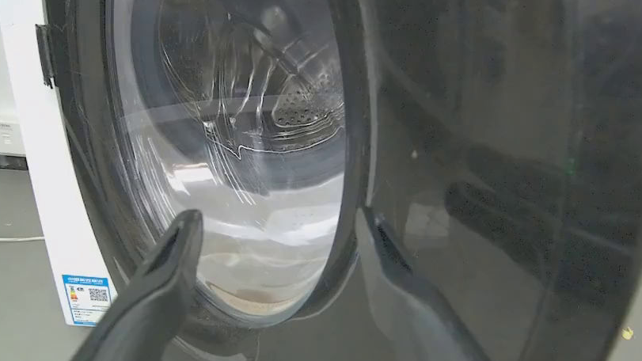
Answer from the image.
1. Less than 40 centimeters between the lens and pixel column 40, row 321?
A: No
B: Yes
A
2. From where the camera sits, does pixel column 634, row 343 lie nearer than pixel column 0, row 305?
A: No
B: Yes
A
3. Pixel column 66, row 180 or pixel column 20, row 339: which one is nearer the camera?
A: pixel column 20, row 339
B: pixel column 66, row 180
B
